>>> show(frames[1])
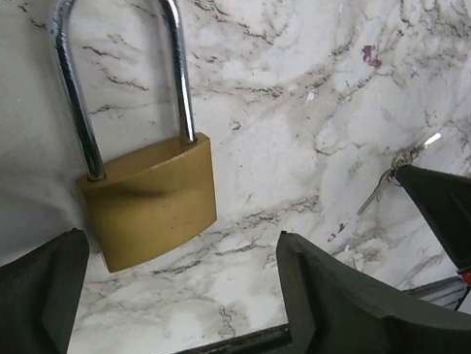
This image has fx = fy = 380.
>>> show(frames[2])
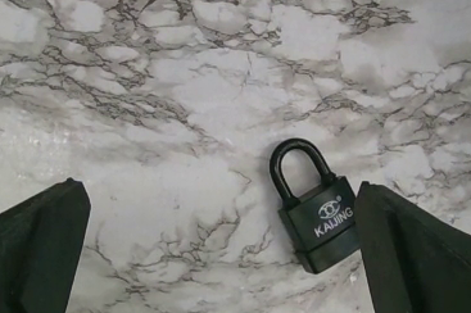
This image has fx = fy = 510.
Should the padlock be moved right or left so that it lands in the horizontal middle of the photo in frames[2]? Left
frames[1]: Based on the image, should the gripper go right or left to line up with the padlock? Left
